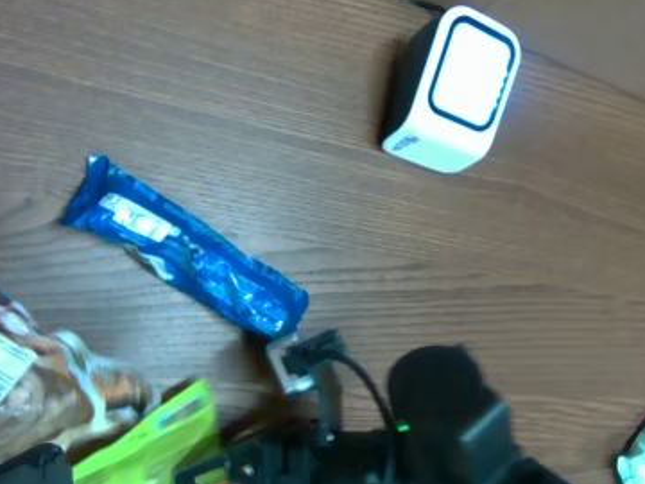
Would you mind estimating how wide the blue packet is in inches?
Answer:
2.0 inches.
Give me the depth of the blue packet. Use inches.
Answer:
15.7 inches.
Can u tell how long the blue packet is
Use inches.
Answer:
7.3 inches.
